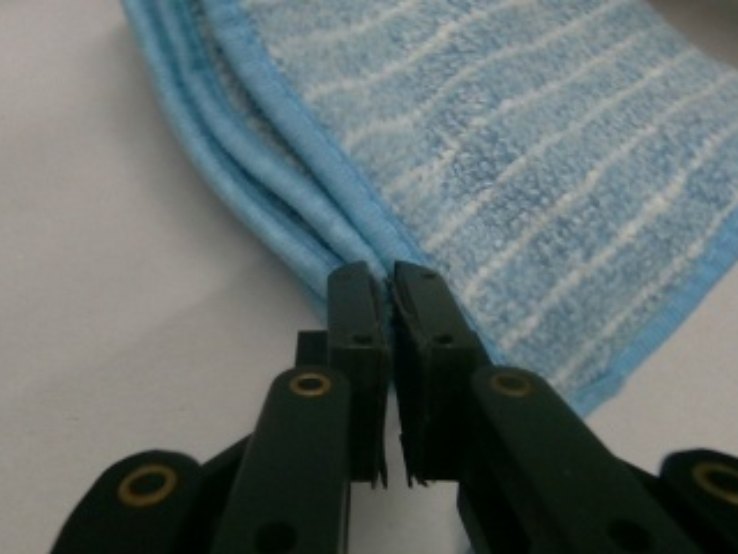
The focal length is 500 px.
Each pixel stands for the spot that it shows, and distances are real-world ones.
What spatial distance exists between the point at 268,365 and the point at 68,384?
4.3 centimetres

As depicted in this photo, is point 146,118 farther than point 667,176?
No

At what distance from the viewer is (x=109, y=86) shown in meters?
0.134

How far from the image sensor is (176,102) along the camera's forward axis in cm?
11.0

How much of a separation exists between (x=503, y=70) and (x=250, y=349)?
126mm

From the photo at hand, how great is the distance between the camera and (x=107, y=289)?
0.112 m

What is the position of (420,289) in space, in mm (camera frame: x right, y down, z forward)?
(9, 2, 93)

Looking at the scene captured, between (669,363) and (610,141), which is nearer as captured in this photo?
(669,363)

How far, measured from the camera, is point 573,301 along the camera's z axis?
0.431 ft

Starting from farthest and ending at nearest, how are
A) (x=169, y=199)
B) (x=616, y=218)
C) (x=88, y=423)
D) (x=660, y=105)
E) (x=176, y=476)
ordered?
(x=660, y=105), (x=616, y=218), (x=169, y=199), (x=88, y=423), (x=176, y=476)

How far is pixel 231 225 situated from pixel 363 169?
0.035 m

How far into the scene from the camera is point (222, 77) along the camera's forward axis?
0.119 meters

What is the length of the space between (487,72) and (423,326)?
0.391 ft

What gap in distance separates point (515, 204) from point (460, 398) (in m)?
0.079

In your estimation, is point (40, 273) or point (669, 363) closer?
point (40, 273)

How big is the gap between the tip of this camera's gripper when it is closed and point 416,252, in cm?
1.6

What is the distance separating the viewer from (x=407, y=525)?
0.109m

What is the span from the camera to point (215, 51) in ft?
0.393

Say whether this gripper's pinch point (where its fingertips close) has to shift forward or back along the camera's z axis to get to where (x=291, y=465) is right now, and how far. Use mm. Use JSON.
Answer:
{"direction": "back", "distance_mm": 60}

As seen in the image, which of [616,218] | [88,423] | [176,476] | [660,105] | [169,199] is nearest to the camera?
[176,476]

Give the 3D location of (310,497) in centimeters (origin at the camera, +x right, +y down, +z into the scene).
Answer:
(-0.6, 2.2, 5.0)

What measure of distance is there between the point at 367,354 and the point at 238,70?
79 mm

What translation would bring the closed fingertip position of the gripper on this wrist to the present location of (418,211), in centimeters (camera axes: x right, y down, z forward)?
(1.1, -2.4, 1.3)

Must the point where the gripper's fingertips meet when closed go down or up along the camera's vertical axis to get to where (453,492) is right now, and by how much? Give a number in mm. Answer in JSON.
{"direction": "down", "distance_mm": 38}

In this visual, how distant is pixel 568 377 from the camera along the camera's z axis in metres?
0.121

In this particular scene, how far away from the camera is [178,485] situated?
2.08 inches

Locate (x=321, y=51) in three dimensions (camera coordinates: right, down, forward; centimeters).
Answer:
(-1.4, -6.4, 14.2)
